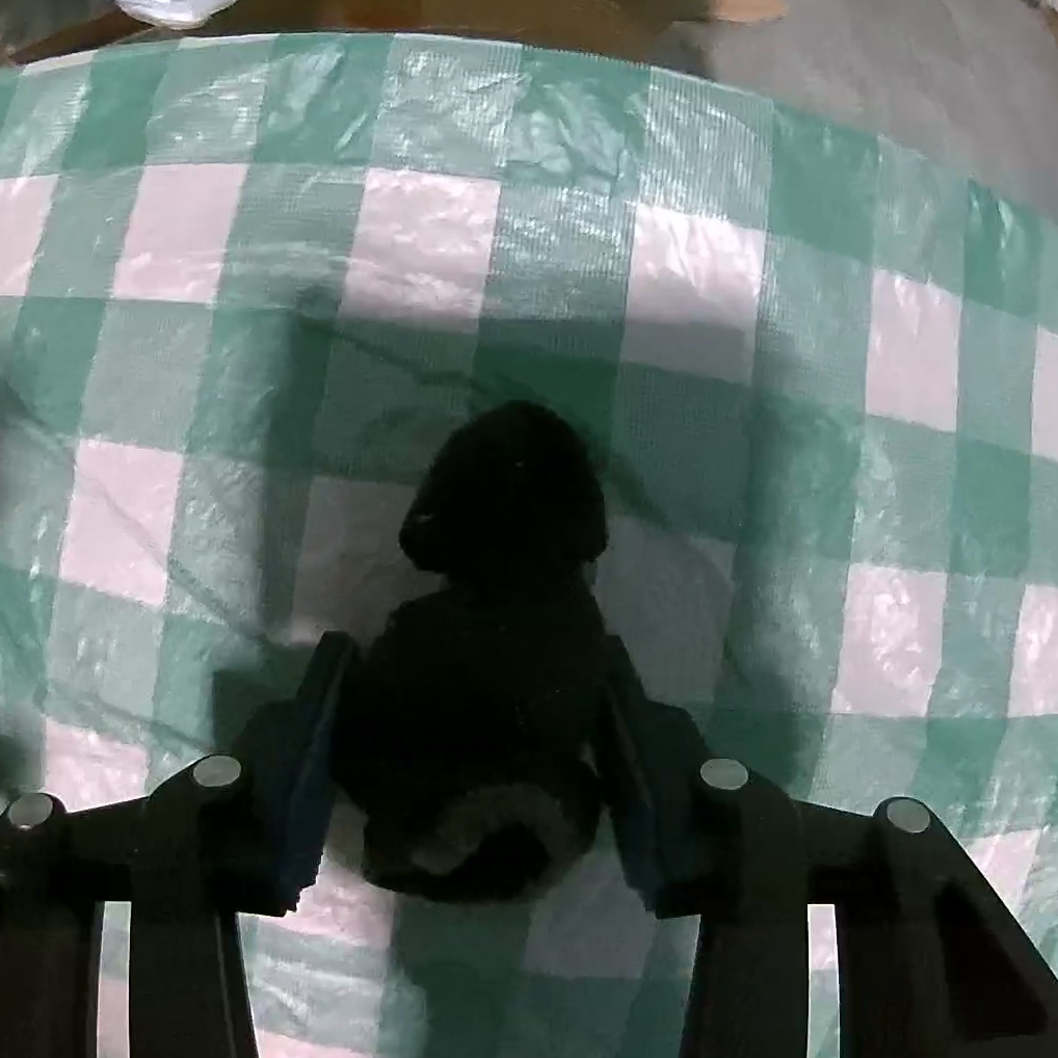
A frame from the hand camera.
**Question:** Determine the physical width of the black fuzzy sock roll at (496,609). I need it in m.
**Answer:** Probably around 0.039 m.

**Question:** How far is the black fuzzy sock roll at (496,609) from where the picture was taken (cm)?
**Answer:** Somewhere near 10.1 cm.

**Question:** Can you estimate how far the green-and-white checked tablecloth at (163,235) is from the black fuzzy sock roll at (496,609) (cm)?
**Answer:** They're about 11.5 cm apart.

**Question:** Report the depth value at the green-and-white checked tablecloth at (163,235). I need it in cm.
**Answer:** 13.1 cm.

